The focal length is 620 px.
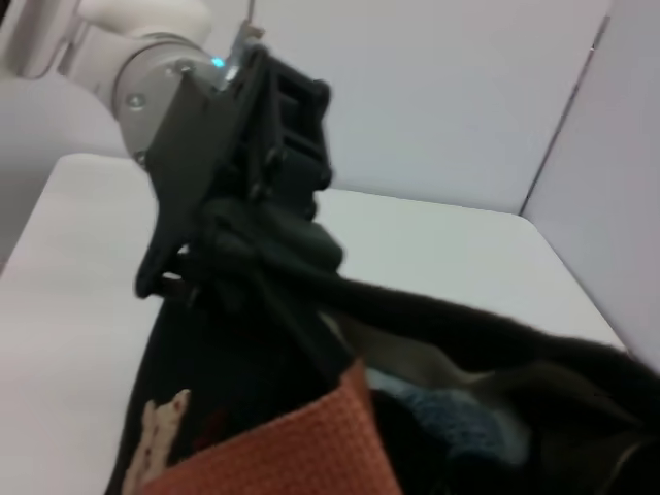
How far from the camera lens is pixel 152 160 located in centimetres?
24.7

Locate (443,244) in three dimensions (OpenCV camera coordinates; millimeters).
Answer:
(126, -5, 735)

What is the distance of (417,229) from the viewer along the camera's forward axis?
0.752m

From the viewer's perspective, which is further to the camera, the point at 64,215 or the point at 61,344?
the point at 64,215

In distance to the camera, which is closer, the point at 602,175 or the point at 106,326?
the point at 106,326

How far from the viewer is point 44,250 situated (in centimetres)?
55.9

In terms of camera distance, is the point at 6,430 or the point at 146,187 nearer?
the point at 6,430

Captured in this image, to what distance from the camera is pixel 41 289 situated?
51.6cm

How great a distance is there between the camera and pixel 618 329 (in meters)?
0.666

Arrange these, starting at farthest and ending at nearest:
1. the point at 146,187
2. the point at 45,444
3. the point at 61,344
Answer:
1. the point at 146,187
2. the point at 61,344
3. the point at 45,444

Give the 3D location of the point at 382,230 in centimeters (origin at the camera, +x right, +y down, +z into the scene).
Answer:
(5.3, -2.2, 73.0)

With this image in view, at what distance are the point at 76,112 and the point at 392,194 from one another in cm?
39.0

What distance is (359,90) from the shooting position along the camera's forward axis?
737 mm

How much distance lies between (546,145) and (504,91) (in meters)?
0.100

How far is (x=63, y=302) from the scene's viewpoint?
509 mm

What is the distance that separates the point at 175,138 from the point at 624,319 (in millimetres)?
572

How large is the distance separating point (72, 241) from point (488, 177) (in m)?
0.515

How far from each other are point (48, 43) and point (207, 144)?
11.4 cm

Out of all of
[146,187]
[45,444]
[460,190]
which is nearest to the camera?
[45,444]

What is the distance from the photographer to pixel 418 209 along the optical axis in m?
0.798

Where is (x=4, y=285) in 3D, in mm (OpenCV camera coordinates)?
(-269, 29, 512)

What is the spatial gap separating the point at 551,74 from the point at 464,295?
0.992ft

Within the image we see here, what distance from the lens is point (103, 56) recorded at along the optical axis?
27.1 cm
